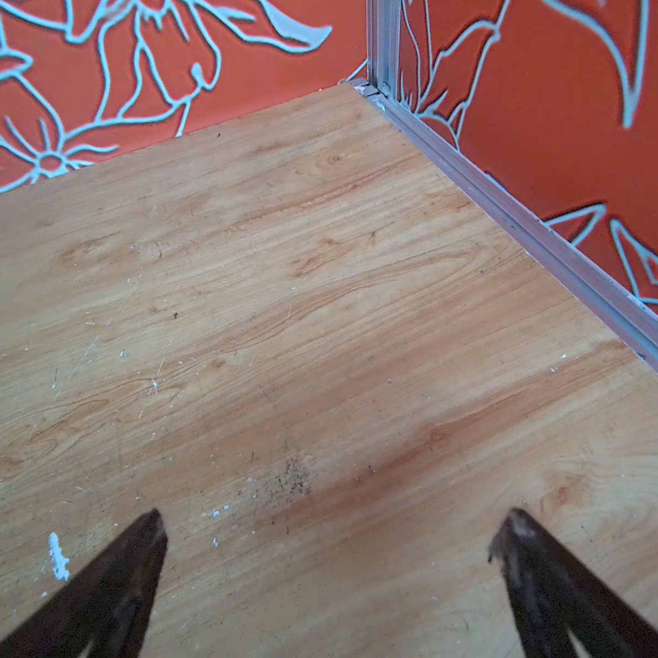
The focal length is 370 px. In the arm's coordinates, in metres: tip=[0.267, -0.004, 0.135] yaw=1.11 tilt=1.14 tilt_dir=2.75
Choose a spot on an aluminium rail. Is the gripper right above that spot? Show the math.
Aluminium rail: pixel (617, 296)
Spot straight below the gripper: (362, 577)
Gap right in the image ≈ 0.235 m
Gap up in the image ≈ 0.196 m
Image right, in the arm's axes = (cos(yaw), sin(yaw)) = (cos(1.11), sin(1.11)) = (0.445, 0.896)
Image up, in the arm's axes = (-sin(yaw), cos(yaw)) = (-0.896, 0.445)
Move = gap right · image right + gap up · image up = 0.235 · (0.445, 0.896) + 0.196 · (-0.896, 0.445) = (-0.071, 0.298) m
Goal = tip + move = (0.267, -0.004) + (-0.071, 0.298) = (0.196, 0.294) m
Length of the move = √((-0.071)² + 0.298²) = 0.306 m
Lined up (within 0.02 m)? 0.306 ≥ 0.02, so no
